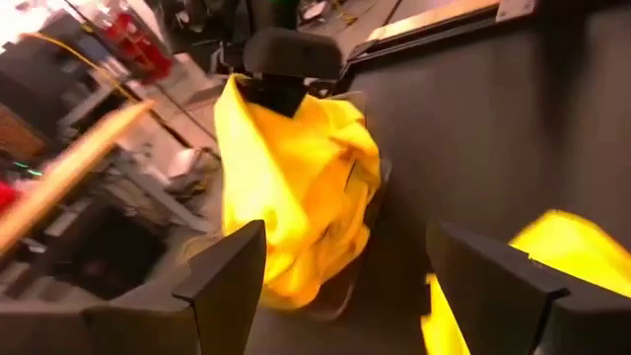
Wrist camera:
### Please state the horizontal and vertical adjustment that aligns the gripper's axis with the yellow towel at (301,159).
2.6 centimeters left, 2.2 centimeters down

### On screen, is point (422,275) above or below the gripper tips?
below

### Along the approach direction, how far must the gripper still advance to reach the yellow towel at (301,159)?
~17.1 centimeters

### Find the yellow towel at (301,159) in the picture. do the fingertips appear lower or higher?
lower

